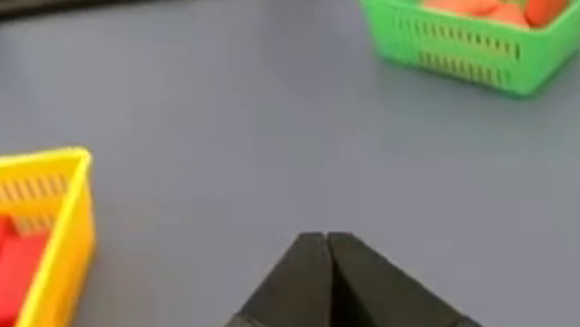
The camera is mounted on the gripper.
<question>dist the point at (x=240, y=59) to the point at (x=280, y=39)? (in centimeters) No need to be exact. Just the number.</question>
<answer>4</answer>
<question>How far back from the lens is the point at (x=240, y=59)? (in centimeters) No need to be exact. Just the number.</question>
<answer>55</answer>
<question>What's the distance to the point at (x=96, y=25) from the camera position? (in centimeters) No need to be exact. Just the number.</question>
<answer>65</answer>
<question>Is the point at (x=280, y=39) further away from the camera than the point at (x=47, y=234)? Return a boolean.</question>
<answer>True</answer>
